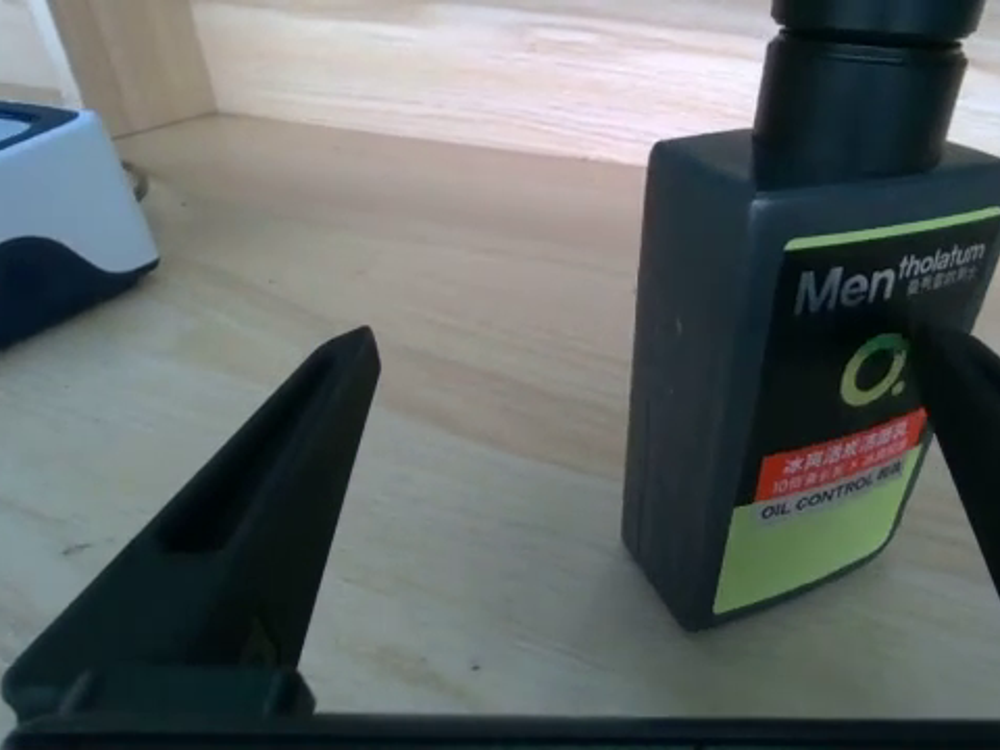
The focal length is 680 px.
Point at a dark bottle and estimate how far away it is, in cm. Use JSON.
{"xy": [826, 217], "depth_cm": 10.3}
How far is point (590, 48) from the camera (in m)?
0.410
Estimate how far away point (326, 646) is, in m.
0.147
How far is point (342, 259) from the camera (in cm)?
31.1
